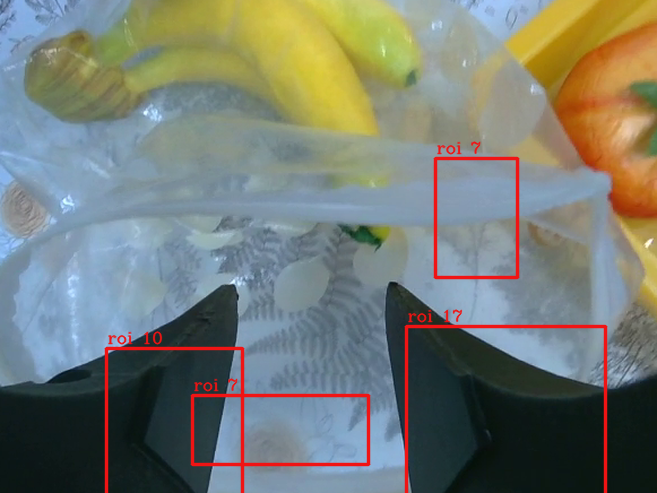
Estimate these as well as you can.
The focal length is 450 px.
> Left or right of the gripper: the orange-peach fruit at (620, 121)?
Right
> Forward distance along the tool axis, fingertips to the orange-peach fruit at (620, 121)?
0.049m
